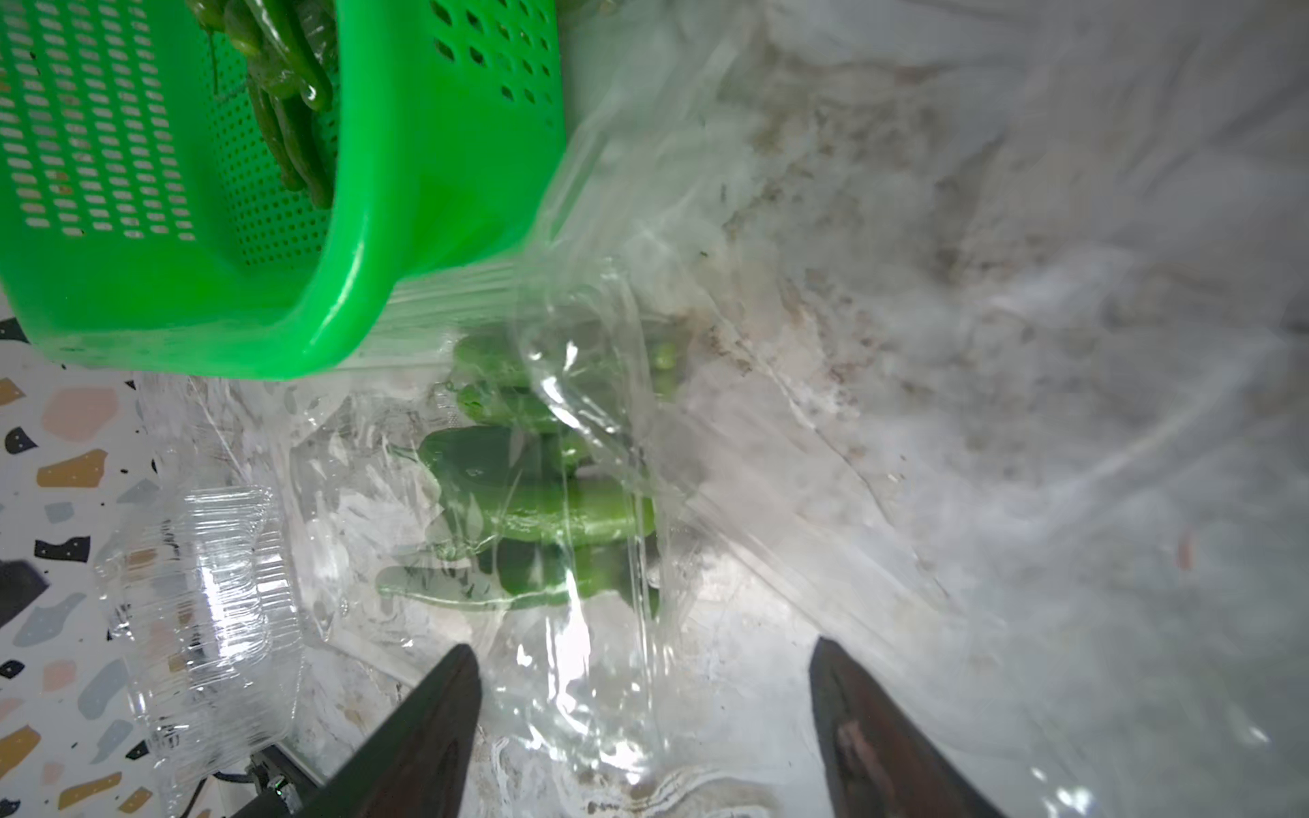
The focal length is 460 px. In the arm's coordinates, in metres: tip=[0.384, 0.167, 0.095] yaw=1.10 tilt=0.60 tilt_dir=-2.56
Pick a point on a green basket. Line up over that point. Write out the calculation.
Green basket: pixel (170, 265)
Going straight down, the gripper lands at: (763, 526)
Offset right in the picture ≈ -0.379 m
Offset up in the picture ≈ 0.096 m
Picture right, in the arm's axes = (cos(yaw), sin(yaw)) = (cos(1.10), sin(1.10)) = (0.454, 0.891)
Picture up, in the arm's axes = (-sin(yaw), cos(yaw)) = (-0.891, 0.454)
Move = offset right × picture right + offset up × picture up = -0.379 × (0.454, 0.891) + 0.096 × (-0.891, 0.454) = (-0.258, -0.294) m
Goal = tip + move = (0.384, 0.167) + (-0.258, -0.294) = (0.126, -0.127) m
Distance to move = √((-0.258)² + (-0.294)²) = 0.391 m
Lined up before the move (within 0.02 m)? 0.391 ≥ 0.02, so no
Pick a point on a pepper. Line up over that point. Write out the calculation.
Pepper: pixel (279, 38)
Going straight down, the gripper lands at: (763, 526)
Offset right in the picture ≈ -0.176 m
Offset up in the picture ≈ 0.163 m
Picture right, in the arm's axes = (cos(yaw), sin(yaw)) = (cos(1.10), sin(1.10)) = (0.454, 0.891)
Picture up, in the arm's axes = (-sin(yaw), cos(yaw)) = (-0.891, 0.454)
Move = offset right × picture right + offset up × picture up = -0.176 × (0.454, 0.891) + 0.163 × (-0.891, 0.454) = (-0.225, -0.083) m
Goal = tip + move = (0.384, 0.167) + (-0.225, -0.083) = (0.159, 0.084) m
Distance to move = √((-0.225)² + (-0.083)²) = 0.240 m
Lined up before the move (within 0.02 m)? 0.240 ≥ 0.02, so no
